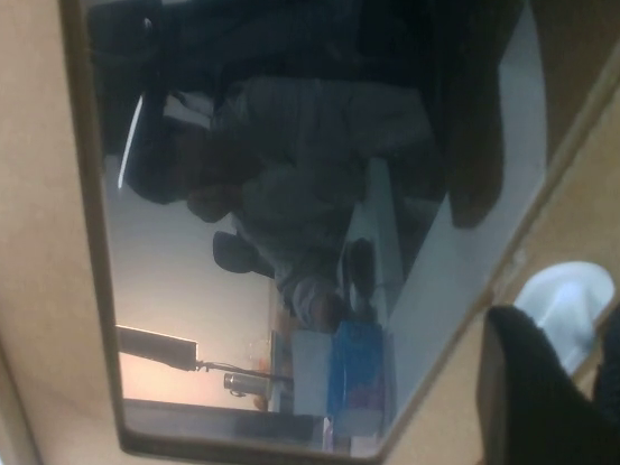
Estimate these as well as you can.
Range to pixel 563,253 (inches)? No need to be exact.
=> 5 in
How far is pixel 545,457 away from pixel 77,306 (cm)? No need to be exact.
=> 10 cm
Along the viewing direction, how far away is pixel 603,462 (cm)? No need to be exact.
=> 7 cm
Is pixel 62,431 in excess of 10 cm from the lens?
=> Yes
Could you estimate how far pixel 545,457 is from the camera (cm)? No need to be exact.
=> 7 cm
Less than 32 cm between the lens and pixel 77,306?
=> Yes
